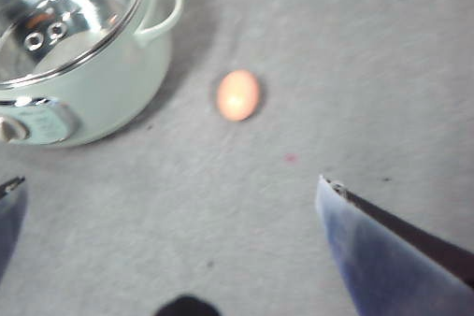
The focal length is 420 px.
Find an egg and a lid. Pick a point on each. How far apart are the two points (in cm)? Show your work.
Egg: at (237, 96), depth ≈ 44.0 cm
Lid: at (36, 0), depth ≈ 49.3 cm
Offset across the image ≈ 25.4 cm
Depth offset = 49.3 - 44.0 = 5.3 cm
Straight-line distance = sqrt(offset across the image^2 + depth offset^2) = sqrt(25.4^2 + 5.3^2) = 25.9 cm
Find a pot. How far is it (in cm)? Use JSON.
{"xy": [49, 23], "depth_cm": 51.6}
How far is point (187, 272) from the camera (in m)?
0.388
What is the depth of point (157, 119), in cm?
48.4
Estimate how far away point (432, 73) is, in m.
0.449
